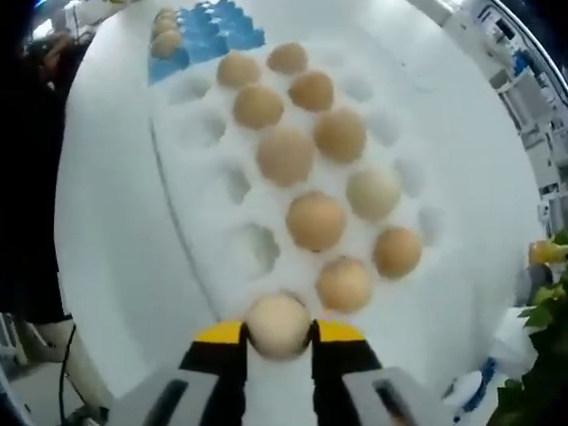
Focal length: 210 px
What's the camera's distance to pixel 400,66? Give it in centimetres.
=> about 24.9 cm
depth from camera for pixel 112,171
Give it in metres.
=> about 0.171 m
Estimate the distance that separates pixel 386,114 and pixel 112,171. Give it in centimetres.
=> about 30.5 cm
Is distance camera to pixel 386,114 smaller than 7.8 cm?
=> no
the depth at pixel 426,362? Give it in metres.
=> about 0.164 m
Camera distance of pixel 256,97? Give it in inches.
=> about 5.9 in
